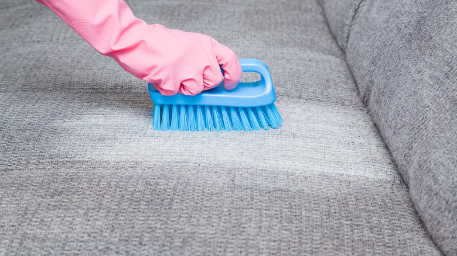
Query: Tell me the width of the blue scrub brush in the real world.
Result: Approx. 5.6cm.
Query: What distance is the blue scrub brush from the camera at?
Result: Approx. 62.9cm.
Query: How wide does the brush handle at (x=229, y=97) measure?
Result: Approx. 5.6cm.
Query: What would a ruler say the blue scrub brush is, lengthwise?
Result: Approx. 15.1cm.
